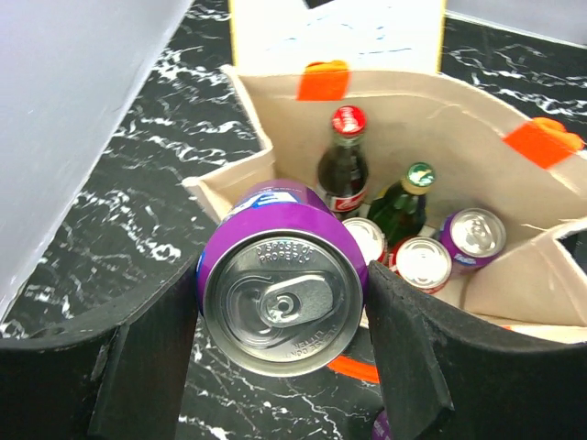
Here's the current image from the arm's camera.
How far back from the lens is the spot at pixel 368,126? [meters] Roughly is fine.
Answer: 0.34 meters
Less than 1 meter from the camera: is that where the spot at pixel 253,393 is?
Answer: Yes
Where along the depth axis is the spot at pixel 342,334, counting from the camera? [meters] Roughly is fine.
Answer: 0.12 meters
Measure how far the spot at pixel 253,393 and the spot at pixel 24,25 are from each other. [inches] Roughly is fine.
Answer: 21 inches
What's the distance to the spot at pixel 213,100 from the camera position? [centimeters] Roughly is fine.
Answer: 59 centimeters
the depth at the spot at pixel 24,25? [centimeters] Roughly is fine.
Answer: 42 centimeters
